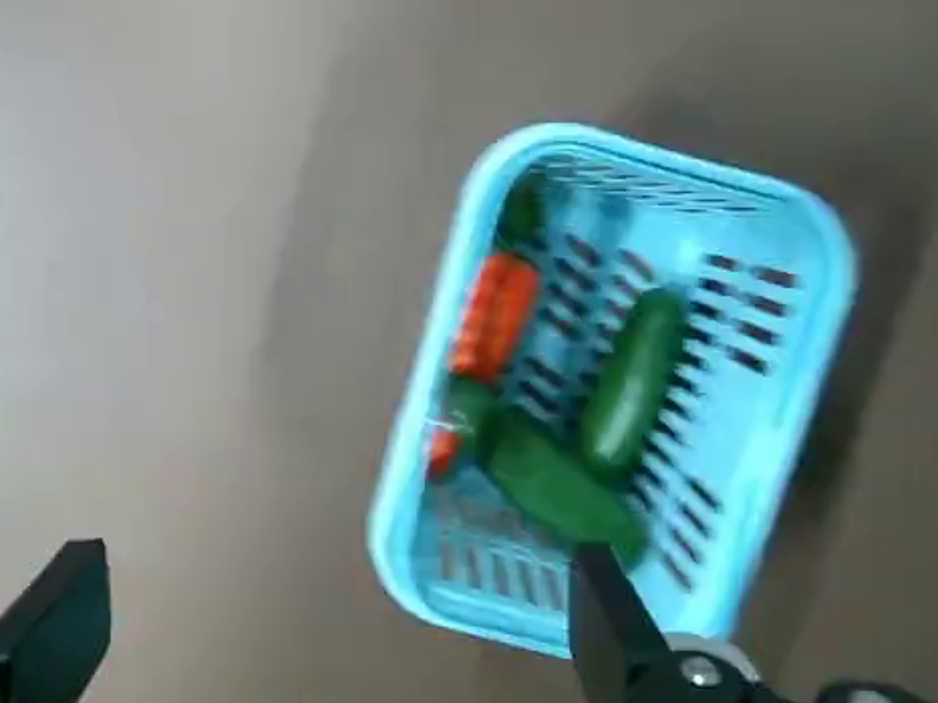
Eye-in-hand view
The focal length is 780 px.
**Measure the green vegetable located at (618, 417) for me, longest side. (Unit: mm) No need to be exact. Return JSON.**
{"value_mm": 131}

**Across, is the green vegetable located at (618, 417) bigger than 17 millimeters? Return JSON.**
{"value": true}

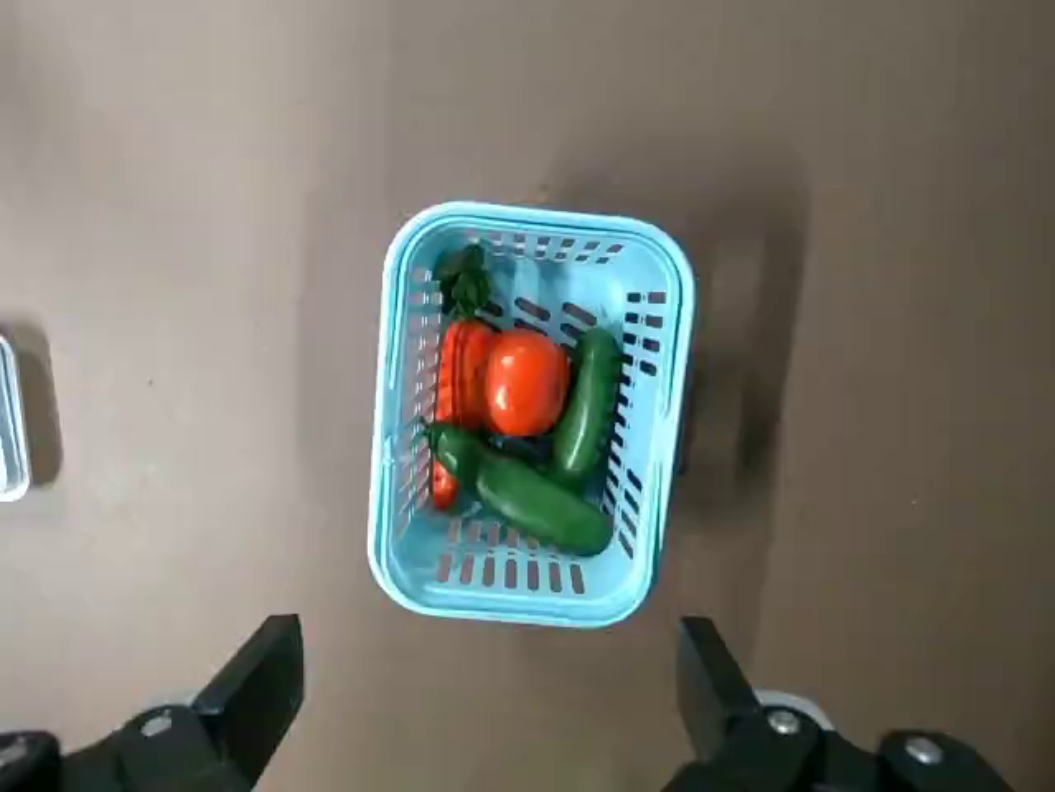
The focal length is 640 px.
**Across, is the tomato located at (525, 383) bigger than 40 millimeters? Return JSON.**
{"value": true}

